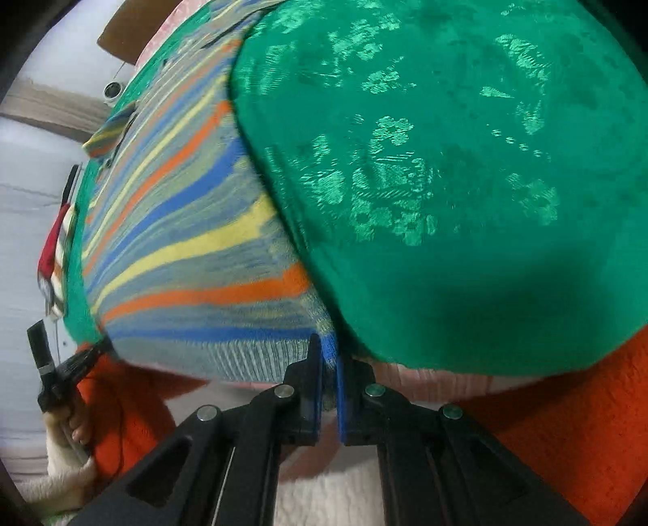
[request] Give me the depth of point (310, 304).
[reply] Approximately 9.5 cm
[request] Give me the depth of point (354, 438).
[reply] Approximately 6.2 cm
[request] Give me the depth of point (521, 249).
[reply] Approximately 6.3 cm
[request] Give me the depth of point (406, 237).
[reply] Approximately 8.0 cm
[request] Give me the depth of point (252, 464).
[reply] Approximately 4.5 cm
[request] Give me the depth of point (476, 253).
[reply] Approximately 7.0 cm
